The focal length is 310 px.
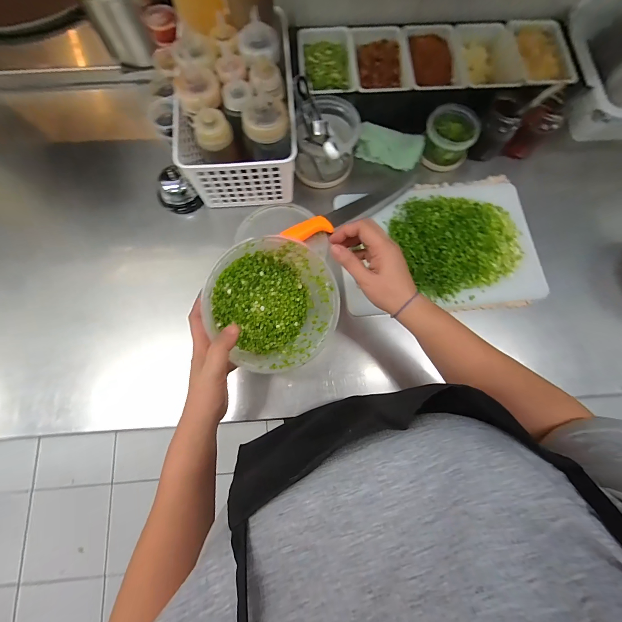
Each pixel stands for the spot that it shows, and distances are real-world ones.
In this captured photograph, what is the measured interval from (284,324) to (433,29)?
0.585 meters

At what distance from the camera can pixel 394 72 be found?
0.532 m

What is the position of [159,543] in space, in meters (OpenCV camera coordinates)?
(-0.140, 0.215, 0.282)

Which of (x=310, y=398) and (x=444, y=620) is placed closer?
(x=444, y=620)

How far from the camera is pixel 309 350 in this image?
0.355 metres

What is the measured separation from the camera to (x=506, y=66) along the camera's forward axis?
550mm

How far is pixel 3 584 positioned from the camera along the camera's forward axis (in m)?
1.366

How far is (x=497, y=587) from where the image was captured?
5.45 inches

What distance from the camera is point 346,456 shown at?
207mm

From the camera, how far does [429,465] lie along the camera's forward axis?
191 millimetres

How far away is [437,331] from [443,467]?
17.4 centimetres

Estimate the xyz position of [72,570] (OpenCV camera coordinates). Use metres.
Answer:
(-0.887, 0.963, 1.136)

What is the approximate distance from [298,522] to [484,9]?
32.34 inches

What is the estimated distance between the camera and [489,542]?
0.501 ft

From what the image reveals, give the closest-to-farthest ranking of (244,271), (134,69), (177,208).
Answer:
(244,271)
(177,208)
(134,69)

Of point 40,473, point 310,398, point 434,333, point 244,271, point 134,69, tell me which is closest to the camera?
point 434,333

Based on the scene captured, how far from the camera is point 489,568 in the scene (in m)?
0.144

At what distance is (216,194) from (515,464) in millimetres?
507

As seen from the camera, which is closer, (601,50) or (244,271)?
(244,271)

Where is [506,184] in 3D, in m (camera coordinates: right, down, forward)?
(0.343, -0.221, 0.536)

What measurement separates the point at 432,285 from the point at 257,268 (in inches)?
10.78

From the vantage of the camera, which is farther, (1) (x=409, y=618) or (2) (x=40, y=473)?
(2) (x=40, y=473)

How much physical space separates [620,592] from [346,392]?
0.330m
